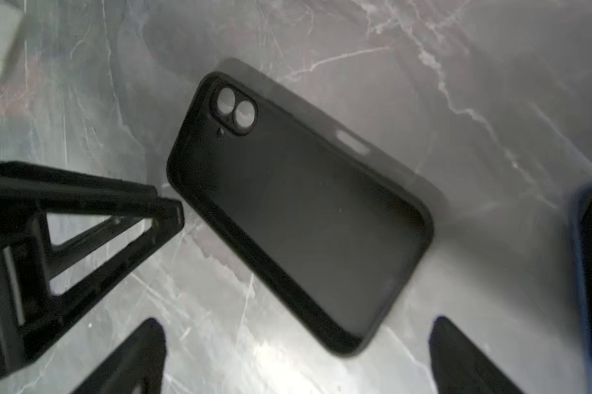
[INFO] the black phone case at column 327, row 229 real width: 7.7 cm
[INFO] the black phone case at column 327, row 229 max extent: 15.4 cm
